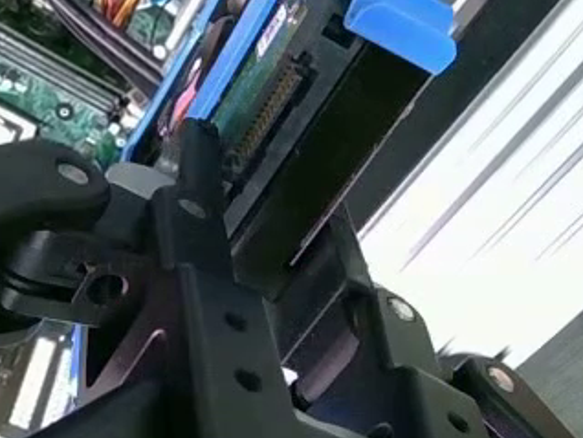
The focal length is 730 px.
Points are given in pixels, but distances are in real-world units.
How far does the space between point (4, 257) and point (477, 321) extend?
0.499 m

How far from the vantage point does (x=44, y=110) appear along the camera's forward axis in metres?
0.430

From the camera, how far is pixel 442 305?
549 millimetres

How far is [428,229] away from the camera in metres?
0.515

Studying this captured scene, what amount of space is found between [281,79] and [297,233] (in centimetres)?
2.9

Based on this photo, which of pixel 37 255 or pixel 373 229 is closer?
pixel 37 255

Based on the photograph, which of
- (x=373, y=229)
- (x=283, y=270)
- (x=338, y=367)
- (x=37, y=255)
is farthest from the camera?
(x=373, y=229)

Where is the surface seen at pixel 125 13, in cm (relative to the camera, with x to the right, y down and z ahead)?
(-8.0, -9.9, 34.6)

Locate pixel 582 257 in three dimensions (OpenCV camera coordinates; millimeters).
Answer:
(201, 27, 532)

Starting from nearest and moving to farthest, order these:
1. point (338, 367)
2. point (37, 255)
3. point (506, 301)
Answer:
point (37, 255), point (338, 367), point (506, 301)

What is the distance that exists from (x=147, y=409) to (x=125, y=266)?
0.032 meters

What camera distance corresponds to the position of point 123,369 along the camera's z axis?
3.94 inches

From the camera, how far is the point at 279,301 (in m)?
0.145

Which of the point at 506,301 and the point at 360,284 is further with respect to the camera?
the point at 506,301

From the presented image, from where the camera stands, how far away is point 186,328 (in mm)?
85

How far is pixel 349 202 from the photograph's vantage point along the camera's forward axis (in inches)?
11.60

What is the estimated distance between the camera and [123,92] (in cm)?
41.3

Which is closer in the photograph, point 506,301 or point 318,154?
point 318,154

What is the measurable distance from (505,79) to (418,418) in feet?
1.308

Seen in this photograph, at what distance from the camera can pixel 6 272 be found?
0.327 ft

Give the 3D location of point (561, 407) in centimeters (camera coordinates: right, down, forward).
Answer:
(64.6, 45.7, 181.8)

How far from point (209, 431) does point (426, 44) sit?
81mm
